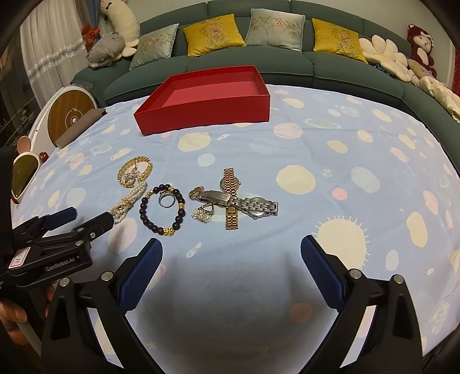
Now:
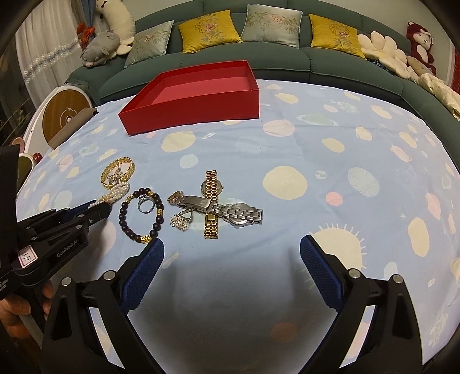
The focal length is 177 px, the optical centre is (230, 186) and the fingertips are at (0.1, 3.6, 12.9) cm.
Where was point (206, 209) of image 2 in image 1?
[226, 202]
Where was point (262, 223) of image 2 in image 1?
[278, 215]
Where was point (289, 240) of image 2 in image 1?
[301, 229]
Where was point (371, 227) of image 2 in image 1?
[372, 220]
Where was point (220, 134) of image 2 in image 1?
[234, 136]
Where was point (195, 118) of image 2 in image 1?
[208, 120]
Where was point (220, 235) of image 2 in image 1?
[240, 226]
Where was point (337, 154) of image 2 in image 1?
[341, 154]
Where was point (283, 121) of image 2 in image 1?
[291, 124]
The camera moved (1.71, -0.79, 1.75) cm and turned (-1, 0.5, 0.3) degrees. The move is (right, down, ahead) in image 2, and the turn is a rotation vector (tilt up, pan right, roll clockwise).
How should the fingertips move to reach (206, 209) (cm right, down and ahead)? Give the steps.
In image 1: (226, 202)
Lens distortion: small
With the camera's turn undone = (226, 202) rotated by (1, -0.5, -0.3) degrees = (225, 199)
Shift in x = 225 − 206 = 19 px
Pixels from centre = 225 − 230 = -5 px
Depth = (focal length × move right − pixels from centre × move ahead) ÷ shift = (177 × 1.71 − (-5) × 1.75) ÷ 19 = (302.67 − (-8.75)) ÷ 19 = 311.42 ÷ 19 = 16.4 cm
Right of the camera = (x − centre x) × depth ÷ focal length = (206 − 230) × 16.4 ÷ 177 = -2.2 cm
Down from the camera = (y − centre y) × depth ÷ focal length = (209 − 186) × 16.4 ÷ 177 = 2.1 cm
Offset = (right, down, depth) − fingertips = (-2.2, 2.1, 16.4) − (0.1, 3.6, 12.9) = (-2.3, -1.5, 3.5) cm
Is that point where the fingertips would close? no
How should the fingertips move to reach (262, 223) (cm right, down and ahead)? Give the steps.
In image 1: (278, 215)
Lens distortion: too large to triangulate
Estimated depth ≈ 15.6 cm
Right of the camera ≈ 3.0 cm
Down from the camera ≈ 3.4 cm
Offset = (right, down, depth) − fingertips = (3.0, 3.4, 15.6) − (0.1, 3.6, 12.9) = (2.9, -0.2, 2.7) cm
Is that point where the fingertips would close? no
